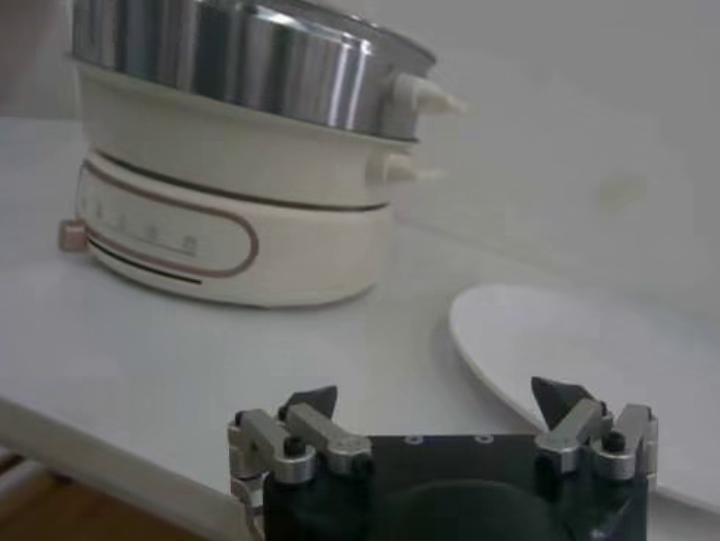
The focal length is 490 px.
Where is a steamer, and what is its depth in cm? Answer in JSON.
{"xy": [235, 147], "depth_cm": 32.4}
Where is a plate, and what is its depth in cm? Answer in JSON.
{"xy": [632, 382], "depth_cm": 42.2}
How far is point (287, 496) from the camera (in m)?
0.14
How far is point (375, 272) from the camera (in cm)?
46.0
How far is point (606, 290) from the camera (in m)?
0.72
